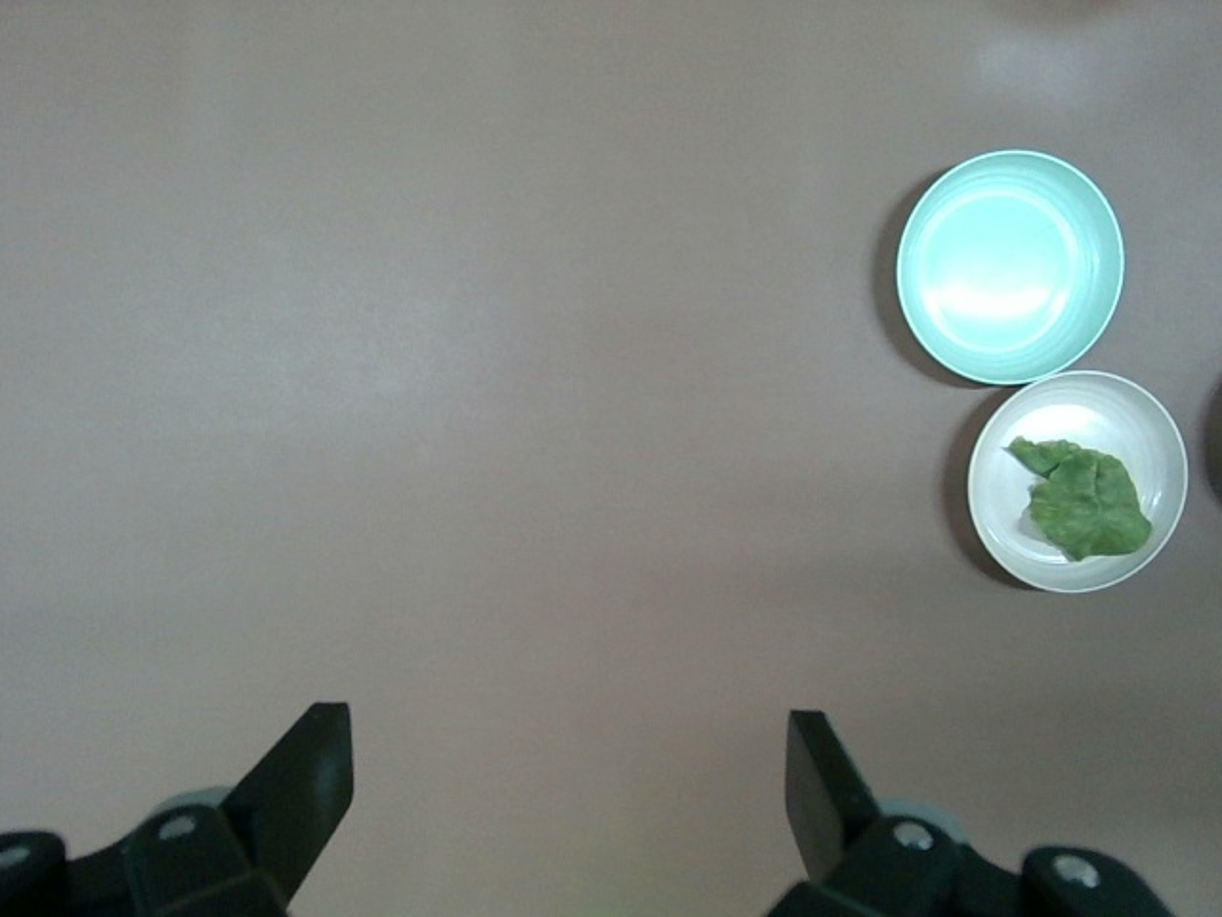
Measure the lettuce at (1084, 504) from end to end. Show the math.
True span ≈ 10.8 cm
Edge pixels: (1065, 439), (1099, 555)
Span in the image = √((1099 - 1065)² + (555 - 439)²) = 121 px
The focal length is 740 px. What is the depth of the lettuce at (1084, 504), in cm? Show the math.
Distance from the camera = focal length × true span / span in the image = 740 × 10.8 / 121 = 66.0 cm
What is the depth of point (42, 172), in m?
0.637
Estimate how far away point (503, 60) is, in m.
0.635
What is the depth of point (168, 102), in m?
0.634
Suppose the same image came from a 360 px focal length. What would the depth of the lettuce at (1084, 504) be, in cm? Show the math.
Distance from the camera = focal length × true span / span in the image = 360 × 10.8 / 121 = 32.1 cm
